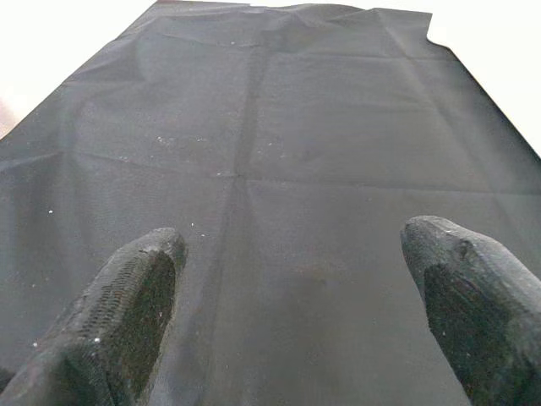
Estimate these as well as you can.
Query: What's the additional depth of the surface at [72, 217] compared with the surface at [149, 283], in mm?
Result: 160 millimeters behind.
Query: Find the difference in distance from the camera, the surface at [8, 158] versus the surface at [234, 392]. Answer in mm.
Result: by 104 millimeters
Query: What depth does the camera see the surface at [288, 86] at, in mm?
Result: Its depth is about 366 millimeters.
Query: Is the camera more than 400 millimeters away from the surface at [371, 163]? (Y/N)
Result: N
